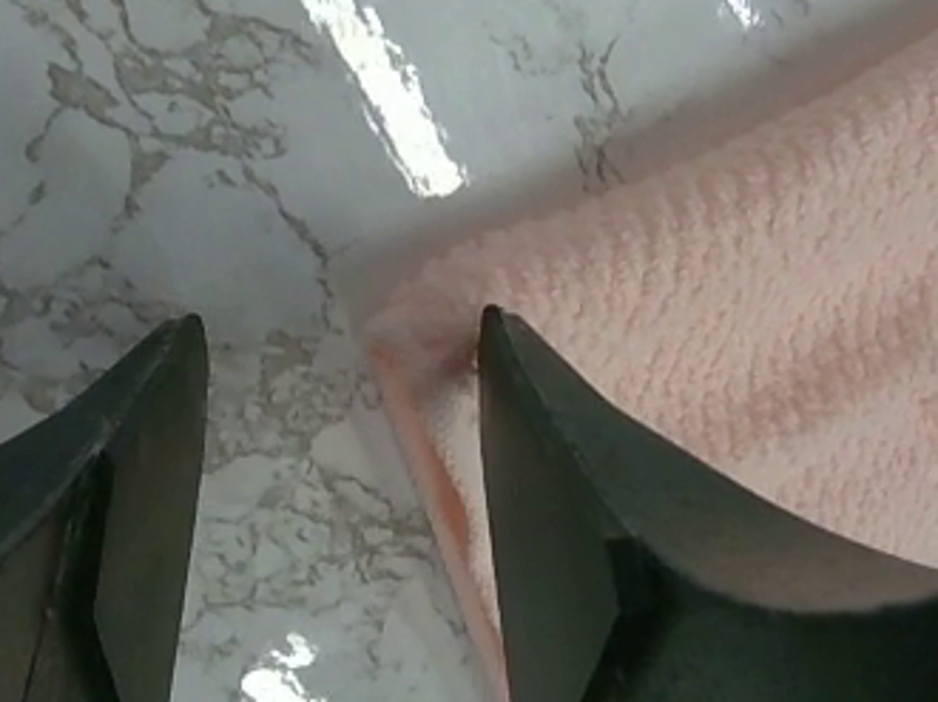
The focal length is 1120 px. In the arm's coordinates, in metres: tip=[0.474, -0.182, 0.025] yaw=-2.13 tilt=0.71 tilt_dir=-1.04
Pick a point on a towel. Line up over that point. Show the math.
Towel: at (902, 248)
Going straight down, the gripper lands at: (305, 303)
Error right in the image: about 0.105 m
Error up in the image: about -0.002 m
Image right, in the arm's axes = (cos(yaw), sin(yaw)) = (cos(-2.13), sin(-2.13)) = (-0.531, -0.848)
Image up, in the arm's axes = (-sin(yaw), cos(yaw)) = (0.848, -0.531)
Move = error right * image right + error up * image up = 0.105 * (-0.531, -0.848) + (-0.002) * (0.848, -0.531) = (-0.057, -0.088) m
Goal = tip + move = (0.474, -0.182) + (-0.057, -0.088) = (0.417, -0.270) m
Length of the move = sqrt((-0.057)^2 + (-0.088)^2) = 0.105 m
Already lined up (within 0.02 m)? 0.105 >= 0.02, so no
